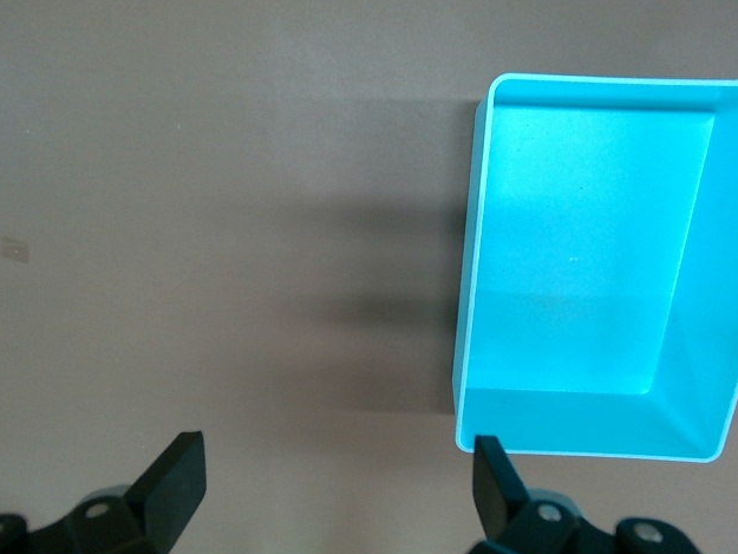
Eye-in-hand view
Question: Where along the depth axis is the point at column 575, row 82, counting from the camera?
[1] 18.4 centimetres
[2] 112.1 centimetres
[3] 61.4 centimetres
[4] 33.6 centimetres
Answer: 4

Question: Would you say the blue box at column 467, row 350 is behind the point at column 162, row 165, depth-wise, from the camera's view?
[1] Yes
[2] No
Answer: 2

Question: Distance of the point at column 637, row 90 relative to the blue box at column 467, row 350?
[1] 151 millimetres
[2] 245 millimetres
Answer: 2

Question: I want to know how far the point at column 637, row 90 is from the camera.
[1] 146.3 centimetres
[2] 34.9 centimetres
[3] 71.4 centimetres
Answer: 2

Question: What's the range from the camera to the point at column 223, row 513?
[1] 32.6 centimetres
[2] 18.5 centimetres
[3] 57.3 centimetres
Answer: 3

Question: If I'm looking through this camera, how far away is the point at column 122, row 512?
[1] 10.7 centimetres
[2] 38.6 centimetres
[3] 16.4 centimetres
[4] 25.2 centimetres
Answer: 1

